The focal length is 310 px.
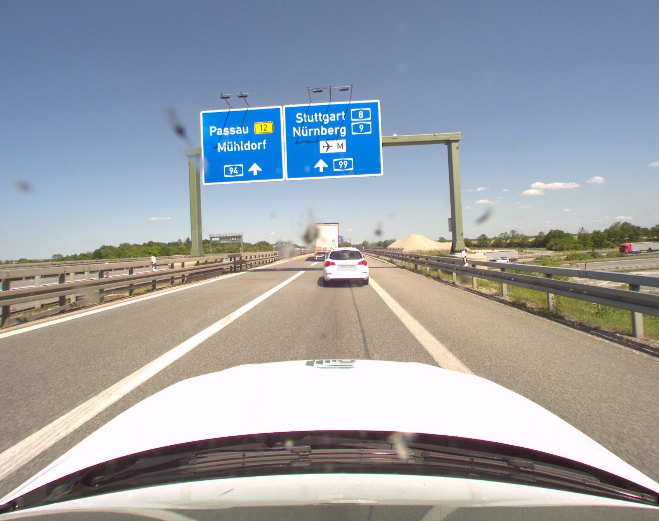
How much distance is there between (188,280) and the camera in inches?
607

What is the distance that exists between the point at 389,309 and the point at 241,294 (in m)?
5.29

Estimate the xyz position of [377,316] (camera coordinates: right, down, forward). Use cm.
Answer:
(100, 117, 659)

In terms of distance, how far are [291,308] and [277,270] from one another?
12716mm

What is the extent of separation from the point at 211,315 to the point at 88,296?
22.3ft

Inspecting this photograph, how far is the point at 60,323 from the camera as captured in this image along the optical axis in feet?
21.4

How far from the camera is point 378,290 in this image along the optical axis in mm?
10378

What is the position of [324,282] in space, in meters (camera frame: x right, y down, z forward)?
(-0.18, 0.77, 11.30)

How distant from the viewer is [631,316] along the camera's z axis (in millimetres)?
5160

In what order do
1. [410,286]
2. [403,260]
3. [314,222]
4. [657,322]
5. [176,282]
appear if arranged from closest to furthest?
[657,322], [410,286], [176,282], [403,260], [314,222]

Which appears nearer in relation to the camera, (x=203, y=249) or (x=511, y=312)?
(x=511, y=312)

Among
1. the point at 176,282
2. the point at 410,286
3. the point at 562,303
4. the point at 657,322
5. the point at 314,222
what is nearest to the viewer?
the point at 657,322

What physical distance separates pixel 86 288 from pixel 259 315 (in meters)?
5.33

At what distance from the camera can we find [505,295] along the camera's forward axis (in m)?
9.03

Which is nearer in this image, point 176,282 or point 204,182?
point 176,282

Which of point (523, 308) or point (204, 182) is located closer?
point (523, 308)

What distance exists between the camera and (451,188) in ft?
55.1

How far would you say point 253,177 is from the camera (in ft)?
54.5

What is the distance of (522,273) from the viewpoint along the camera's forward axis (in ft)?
25.0

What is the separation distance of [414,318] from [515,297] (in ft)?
11.4

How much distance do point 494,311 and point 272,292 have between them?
6.58 m

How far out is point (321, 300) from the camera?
8617 mm

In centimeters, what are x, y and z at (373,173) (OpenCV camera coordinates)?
(235, -465, 1642)
